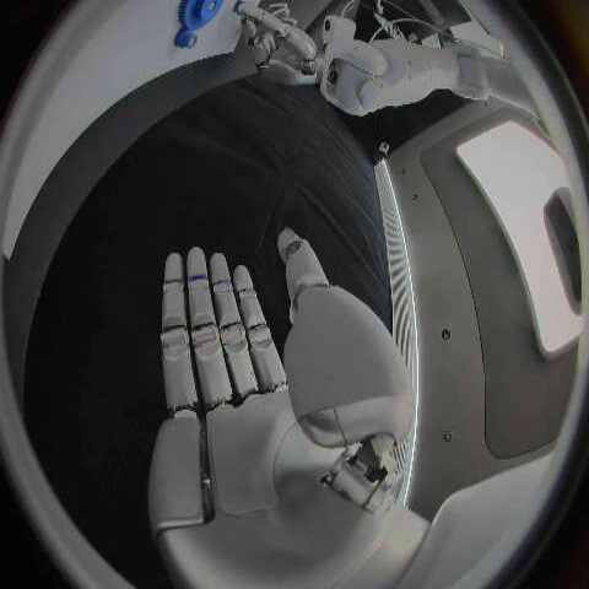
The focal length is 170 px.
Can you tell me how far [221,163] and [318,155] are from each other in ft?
3.045

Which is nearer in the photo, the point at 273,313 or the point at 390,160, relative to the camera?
the point at 273,313

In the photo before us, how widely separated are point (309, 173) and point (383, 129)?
2364 millimetres

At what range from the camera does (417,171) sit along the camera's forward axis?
1.696m

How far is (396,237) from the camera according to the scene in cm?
187.8

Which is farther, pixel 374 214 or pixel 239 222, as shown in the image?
pixel 374 214

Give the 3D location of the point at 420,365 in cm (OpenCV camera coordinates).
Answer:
(127.2, 55.3, 126.7)

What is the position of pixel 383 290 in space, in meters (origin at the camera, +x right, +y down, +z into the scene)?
(0.969, -0.034, 1.557)

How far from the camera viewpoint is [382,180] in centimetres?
242.6

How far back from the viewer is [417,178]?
1685mm

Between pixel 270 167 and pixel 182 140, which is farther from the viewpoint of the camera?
pixel 270 167

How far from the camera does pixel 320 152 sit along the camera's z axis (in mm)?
1220

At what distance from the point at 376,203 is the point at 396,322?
1.399m

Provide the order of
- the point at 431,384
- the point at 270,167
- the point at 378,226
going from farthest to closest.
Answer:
the point at 378,226, the point at 431,384, the point at 270,167

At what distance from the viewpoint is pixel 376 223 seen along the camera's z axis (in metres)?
1.825

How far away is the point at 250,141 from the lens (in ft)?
2.354

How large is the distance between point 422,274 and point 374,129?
2.188 meters

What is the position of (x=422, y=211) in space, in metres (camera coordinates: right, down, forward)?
(1.641, -0.816, 1.563)

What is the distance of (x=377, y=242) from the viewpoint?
1.712m

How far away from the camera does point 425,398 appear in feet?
3.601

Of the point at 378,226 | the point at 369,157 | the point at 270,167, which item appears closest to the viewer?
the point at 270,167

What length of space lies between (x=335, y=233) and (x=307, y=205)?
0.938 ft

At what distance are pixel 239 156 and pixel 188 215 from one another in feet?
1.212
